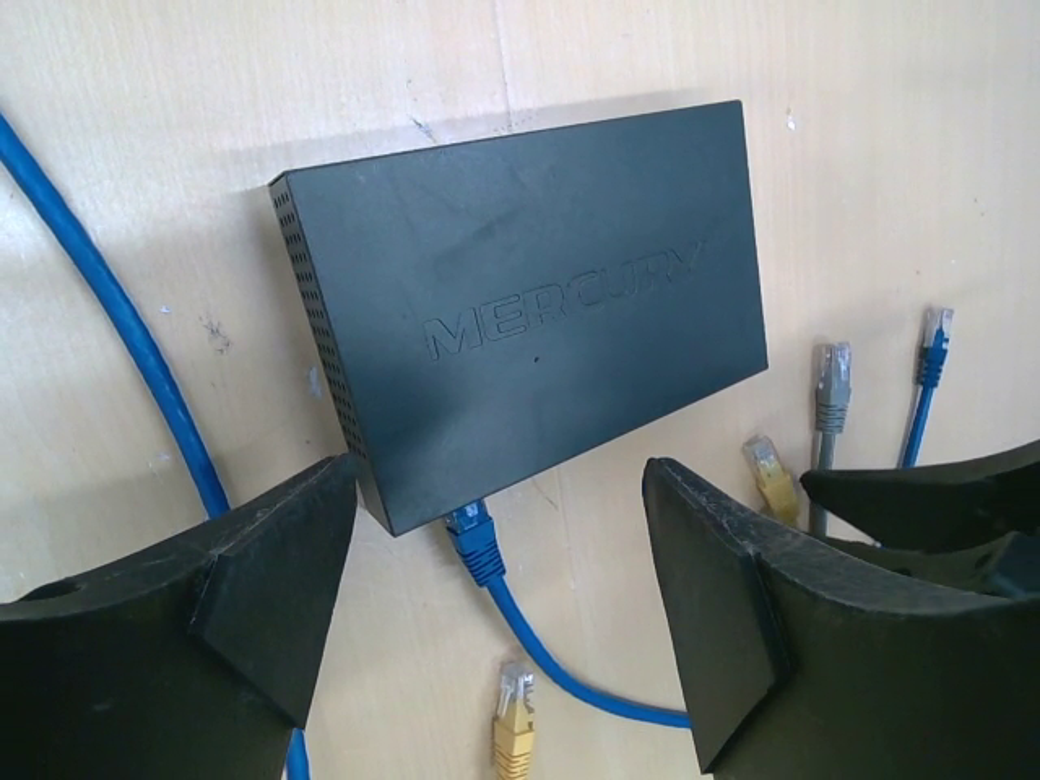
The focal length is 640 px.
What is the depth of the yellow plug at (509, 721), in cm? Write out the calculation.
Physical size: about 1.5 cm
Edges: (493, 721), (533, 721)
Size in the image = 533 - 493 = 40 px
Depth = focal length * physical size / size in the image = 640 * 1.5 / 40 = 24.0 cm
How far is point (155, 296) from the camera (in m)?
0.160
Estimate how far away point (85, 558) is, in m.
0.160
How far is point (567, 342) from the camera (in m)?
0.196
